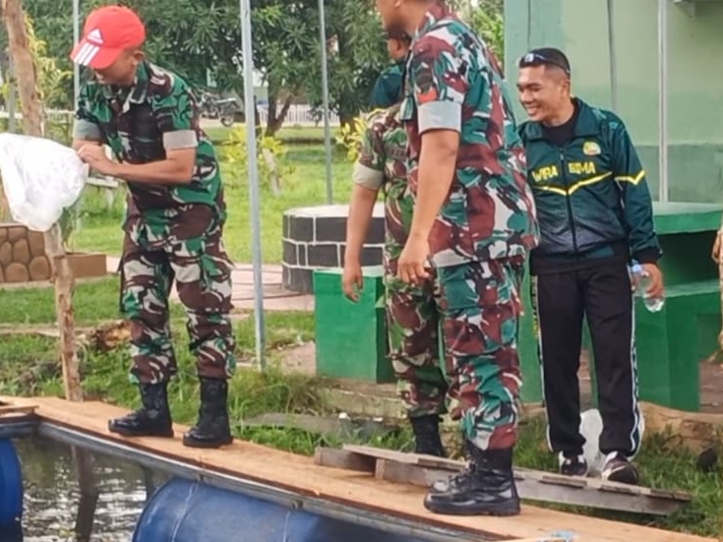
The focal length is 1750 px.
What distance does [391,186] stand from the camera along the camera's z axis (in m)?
6.63

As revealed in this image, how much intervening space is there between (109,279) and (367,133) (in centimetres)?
706

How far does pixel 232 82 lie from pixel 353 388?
14.8 m

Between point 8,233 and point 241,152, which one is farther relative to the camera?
point 241,152

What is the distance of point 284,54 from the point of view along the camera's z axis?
22.5m

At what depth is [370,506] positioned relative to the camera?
18.2 feet

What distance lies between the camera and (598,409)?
682 centimetres

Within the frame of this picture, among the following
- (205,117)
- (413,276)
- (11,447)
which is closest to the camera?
(413,276)

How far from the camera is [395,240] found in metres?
6.66

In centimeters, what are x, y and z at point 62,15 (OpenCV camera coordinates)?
(-383, -328, 2265)

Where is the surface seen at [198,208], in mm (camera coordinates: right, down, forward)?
(-592, -228, 6382)

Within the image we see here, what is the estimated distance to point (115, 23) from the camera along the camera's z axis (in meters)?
6.20

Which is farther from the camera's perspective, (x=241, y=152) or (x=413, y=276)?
(x=241, y=152)

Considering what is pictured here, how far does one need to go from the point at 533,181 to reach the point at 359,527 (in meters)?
1.49

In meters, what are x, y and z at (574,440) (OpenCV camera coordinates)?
(0.81, 0.64, 6.66)

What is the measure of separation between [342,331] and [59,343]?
1.98 m

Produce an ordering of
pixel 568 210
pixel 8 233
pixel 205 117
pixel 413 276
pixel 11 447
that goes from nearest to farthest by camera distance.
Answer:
pixel 413 276 < pixel 568 210 < pixel 11 447 < pixel 8 233 < pixel 205 117

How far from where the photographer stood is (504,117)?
5391 millimetres

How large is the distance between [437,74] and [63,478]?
4314mm

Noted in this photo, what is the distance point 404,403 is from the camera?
6.61 meters

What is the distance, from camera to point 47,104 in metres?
17.8

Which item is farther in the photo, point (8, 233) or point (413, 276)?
point (8, 233)

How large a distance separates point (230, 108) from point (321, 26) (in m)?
20.2
